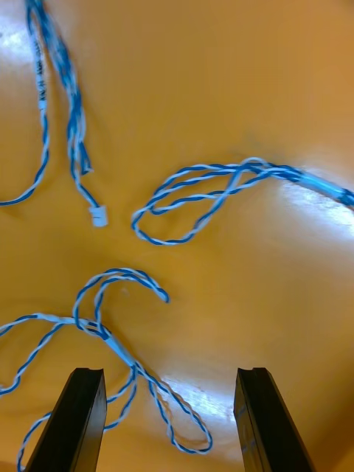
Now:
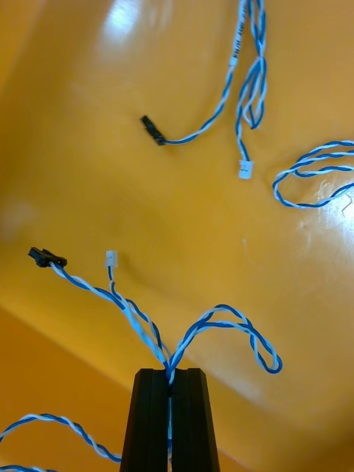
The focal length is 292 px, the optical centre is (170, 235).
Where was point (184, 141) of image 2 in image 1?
[21, 199]
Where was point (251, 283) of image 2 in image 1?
[146, 332]
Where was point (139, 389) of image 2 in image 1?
on the gripper
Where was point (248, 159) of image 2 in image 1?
[97, 205]
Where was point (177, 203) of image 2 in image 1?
[37, 265]
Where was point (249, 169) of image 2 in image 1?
[103, 216]
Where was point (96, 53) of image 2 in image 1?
out of view
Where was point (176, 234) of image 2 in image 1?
[48, 299]
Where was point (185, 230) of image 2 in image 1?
[56, 292]
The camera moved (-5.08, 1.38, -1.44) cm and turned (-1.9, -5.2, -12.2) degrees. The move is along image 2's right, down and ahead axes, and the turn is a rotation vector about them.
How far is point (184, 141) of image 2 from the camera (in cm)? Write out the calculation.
Match in image 1: (21, 199)
Lens distortion: small
Without the rotation = (21, 199) rotated by (1.9, 5.2, 12.2) degrees = (63, 164)
Shift in x = 63 - 184 = -121 px
Pixels from centre = 63 - 170 = -107 px
Depth = (focal length * move right - pixels from centre * move ahead) / shift = (292 * (-5.08) - (-107) * (-1.44)) / (-121) = (-1483.36 - 154.08) / (-121) = -1637.44 / (-121) = 13.5 cm
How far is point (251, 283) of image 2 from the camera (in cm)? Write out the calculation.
Match in image 1: (146, 332)
Lens distortion: small
Without the rotation = (146, 332) rotated by (1.9, 5.2, 12.2) degrees = (154, 317)
Shift in x = 154 - 251 = -97 px
Pixels from centre = 154 - 170 = -16 px
Depth = (focal length * move right - pixels from centre * move ahead) / shift = (292 * (-5.08) - (-16) * (-1.44)) / (-97) = (-1483.36 - 23.04) / (-97) = -1506.4 / (-97) = 15.5 cm
